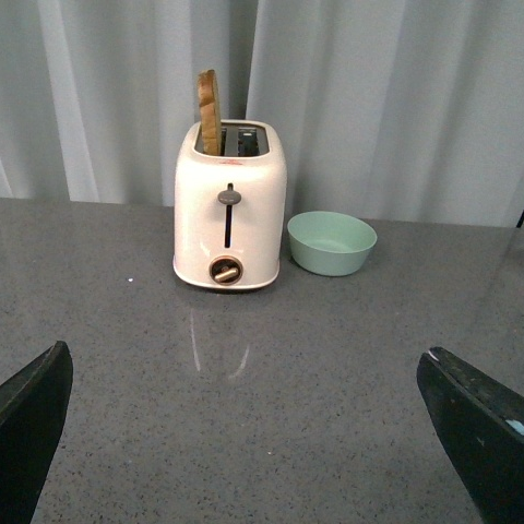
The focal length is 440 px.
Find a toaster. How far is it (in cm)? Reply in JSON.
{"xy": [230, 193], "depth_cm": 45.0}
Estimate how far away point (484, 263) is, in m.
0.62
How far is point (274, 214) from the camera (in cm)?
48.7
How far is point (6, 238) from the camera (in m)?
0.68
